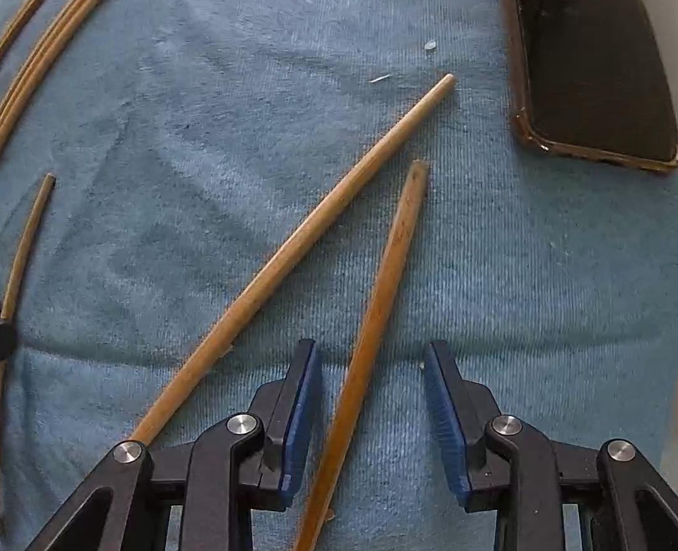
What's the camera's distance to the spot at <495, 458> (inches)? roughly 2.9 inches
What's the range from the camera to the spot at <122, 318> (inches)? roughly 5.2 inches
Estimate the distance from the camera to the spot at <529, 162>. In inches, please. roughly 4.7 inches
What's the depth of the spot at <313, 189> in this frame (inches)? roughly 4.9 inches
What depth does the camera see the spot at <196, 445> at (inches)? roughly 3.0 inches
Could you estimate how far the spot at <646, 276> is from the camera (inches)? roughly 4.4 inches
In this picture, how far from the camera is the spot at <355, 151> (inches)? roughly 4.9 inches
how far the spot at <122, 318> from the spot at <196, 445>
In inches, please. roughly 3.1 inches
